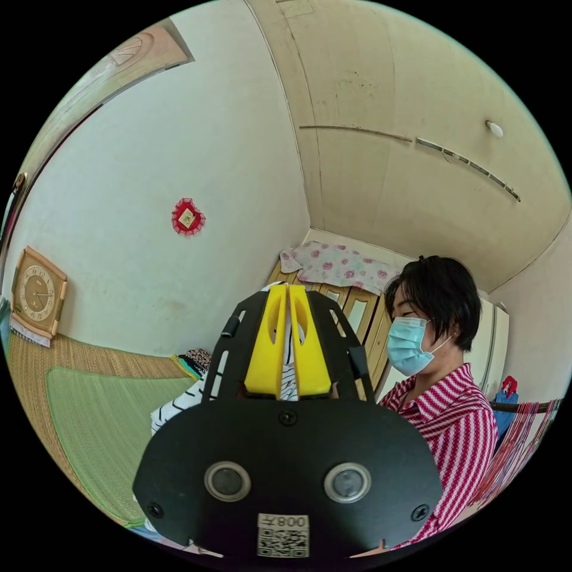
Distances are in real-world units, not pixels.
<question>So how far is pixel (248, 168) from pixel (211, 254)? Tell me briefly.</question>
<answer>The distance from pixel (248, 168) to pixel (211, 254) is 2.8 ft.</answer>
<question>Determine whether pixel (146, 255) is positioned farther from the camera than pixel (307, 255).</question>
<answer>no</answer>
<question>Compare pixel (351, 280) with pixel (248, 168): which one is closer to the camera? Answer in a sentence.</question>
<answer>Checking pixel (351, 280) against pixel (248, 168), the one with less depth is pixel (248, 168).</answer>
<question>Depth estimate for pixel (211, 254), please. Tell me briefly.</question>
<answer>Looking through the camera, pixel (211, 254) is about 4.3 ft away.</answer>
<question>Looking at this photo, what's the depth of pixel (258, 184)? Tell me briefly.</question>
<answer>By my estimate, pixel (258, 184) is 4.7 ft from the camera.</answer>
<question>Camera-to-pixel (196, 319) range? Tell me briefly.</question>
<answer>The camera sees pixel (196, 319) at a depth of 4.5 ft.</answer>
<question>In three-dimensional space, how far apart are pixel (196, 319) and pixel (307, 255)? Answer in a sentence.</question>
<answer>Measured point to point, pixel (196, 319) and pixel (307, 255) are 5.1 ft apart.</answer>
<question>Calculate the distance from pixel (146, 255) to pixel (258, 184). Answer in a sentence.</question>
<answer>The vector from pixel (146, 255) to pixel (258, 184) has a length of 3.9 ft.</answer>
